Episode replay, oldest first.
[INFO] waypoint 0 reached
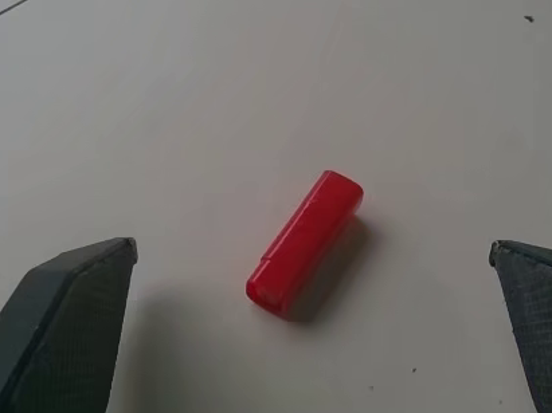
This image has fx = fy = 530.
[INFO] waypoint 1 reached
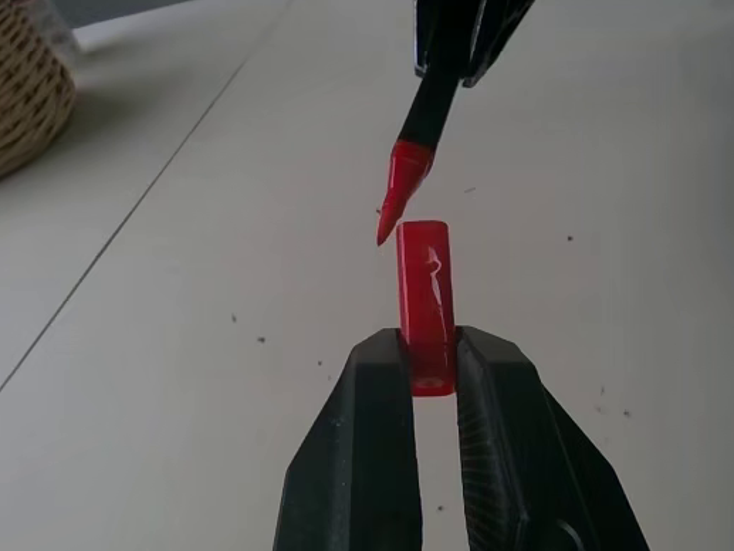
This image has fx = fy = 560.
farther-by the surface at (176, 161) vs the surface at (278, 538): 30.0 centimetres
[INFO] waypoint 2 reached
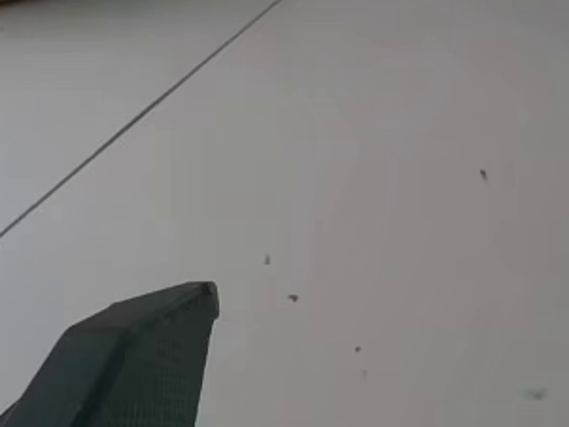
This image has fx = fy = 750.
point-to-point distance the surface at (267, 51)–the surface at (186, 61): 3.9 centimetres
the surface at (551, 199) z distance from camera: 24.0 centimetres
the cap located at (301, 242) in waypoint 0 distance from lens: 10.8 centimetres
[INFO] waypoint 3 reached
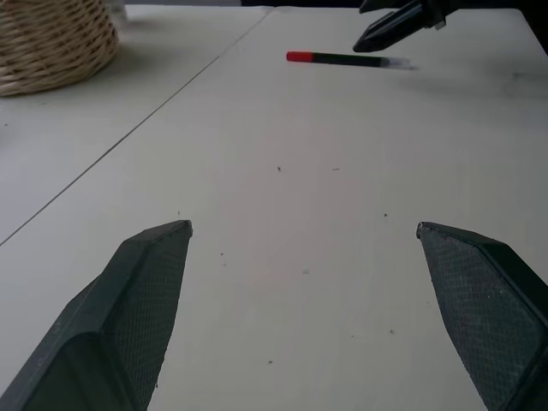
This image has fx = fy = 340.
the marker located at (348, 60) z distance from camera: 38.5 centimetres
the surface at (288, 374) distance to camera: 15.0 centimetres
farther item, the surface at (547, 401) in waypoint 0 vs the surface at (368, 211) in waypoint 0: the surface at (368, 211) in waypoint 0
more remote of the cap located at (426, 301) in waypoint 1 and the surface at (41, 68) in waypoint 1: the surface at (41, 68) in waypoint 1
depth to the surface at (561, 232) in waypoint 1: 21.6 centimetres
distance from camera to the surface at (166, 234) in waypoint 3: 8.4 centimetres
